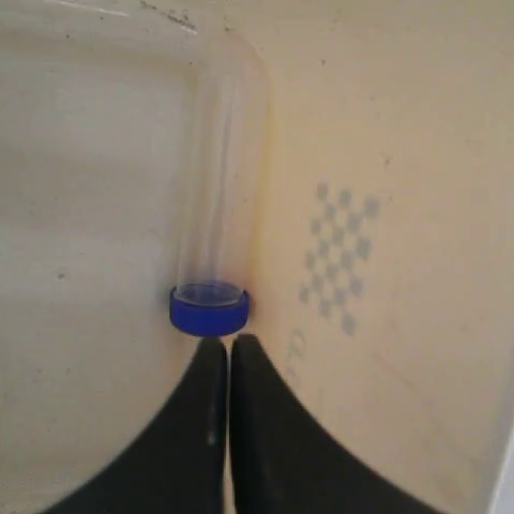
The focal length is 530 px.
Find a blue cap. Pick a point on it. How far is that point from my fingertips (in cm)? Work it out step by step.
Where the fingertips would meet: at (228, 376), depth ≈ 12.0 cm
Blue cap: at (195, 320), depth ≈ 22.1 cm
Ahead = object depth - fingertip depth = 22.1 - 12.0 = 10.1 cm
Right of the fingertips ≈ -1.4 cm
Down from the fingertips ≈ 0.4 cm
Distance = √(ahead² + right² + down²) = √(10.1² + (-1.4)² + 0.4²) = 10.2 cm
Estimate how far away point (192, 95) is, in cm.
21.7
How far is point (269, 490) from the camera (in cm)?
6.3
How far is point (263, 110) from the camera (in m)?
0.230
